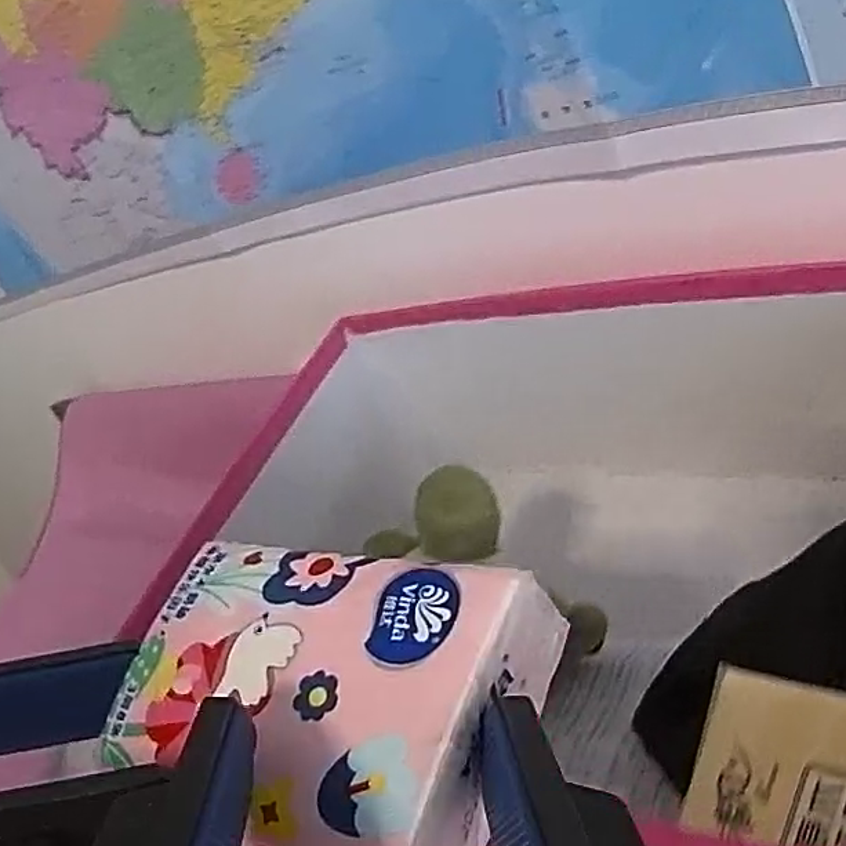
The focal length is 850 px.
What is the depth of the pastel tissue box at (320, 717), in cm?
13.3
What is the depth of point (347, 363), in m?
0.352
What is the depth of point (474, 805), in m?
0.120
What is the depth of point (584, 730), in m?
0.247
